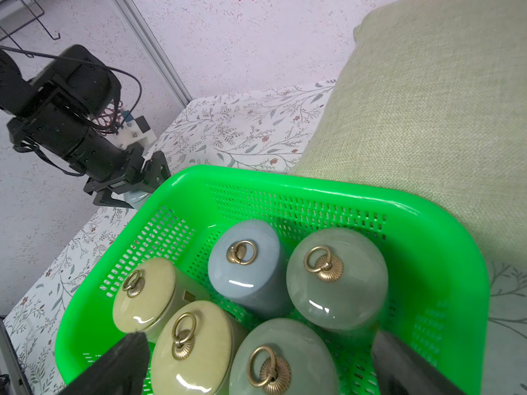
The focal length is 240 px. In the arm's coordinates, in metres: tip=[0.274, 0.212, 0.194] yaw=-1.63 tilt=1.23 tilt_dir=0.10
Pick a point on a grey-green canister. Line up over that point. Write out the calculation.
Grey-green canister: pixel (284, 377)
Spot straight below the gripper: (318, 387)
Error right in the image ≈ -0.020 m
Error up in the image ≈ 0.005 m
Image right, in the arm's axes = (cos(yaw), sin(yaw)) = (cos(-1.63), sin(-1.63)) = (-0.059, -0.998)
Image up, in the arm's axes = (-sin(yaw), cos(yaw)) = (0.998, -0.059)
Move = error right × image right + error up × image up = -0.020 × (-0.059, -0.998) + 0.005 × (0.998, -0.059) = (0.006, 0.020) m
Target = tip + move = (0.274, 0.212) + (0.006, 0.020) = (0.280, 0.232) m
Distance to move = √(0.006² + 0.020²) = 0.021 m
Lined up before the move (within 0.02 m)? 0.021 ≥ 0.02, so no
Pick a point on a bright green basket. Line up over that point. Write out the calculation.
Bright green basket: pixel (329, 184)
Spot straight below the gripper: (318, 387)
Error right in the image ≈ 0.038 m
Error up in the image ≈ 0.151 m
Image right, in the arm's axes = (cos(yaw), sin(yaw)) = (cos(-1.63), sin(-1.63)) = (-0.059, -0.998)
Image up, in the arm's axes = (-sin(yaw), cos(yaw)) = (0.998, -0.059)
Move = error right × image right + error up × image up = 0.038 × (-0.059, -0.998) + 0.151 × (0.998, -0.059) = (0.148, -0.047) m
Target = tip + move = (0.274, 0.212) + (0.148, -0.047) = (0.422, 0.165) m
Distance to move = √(0.148² + (-0.047)²) = 0.155 m
Lined up before the move (within 0.02 m)? 0.155 ≥ 0.02, so no
